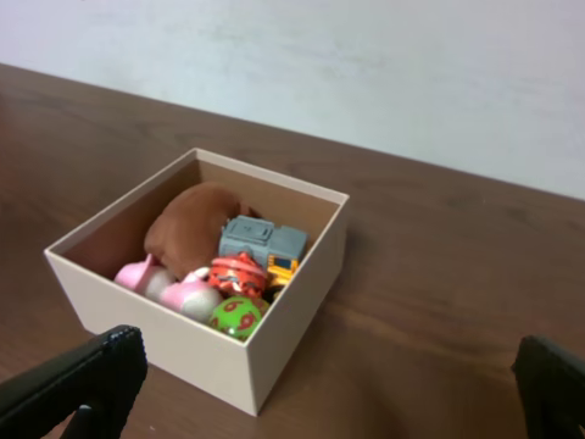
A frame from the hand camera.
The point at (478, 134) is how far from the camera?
21.9 inches
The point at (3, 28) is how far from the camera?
33.5 inches
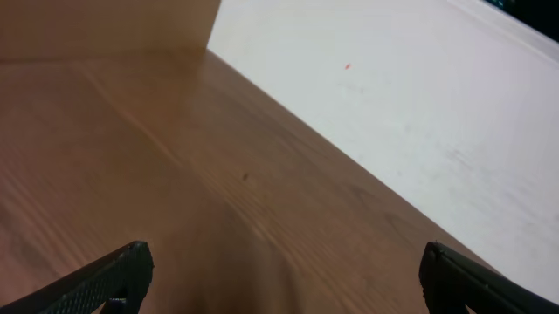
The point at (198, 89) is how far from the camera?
23.4 inches
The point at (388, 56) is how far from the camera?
21.4 inches
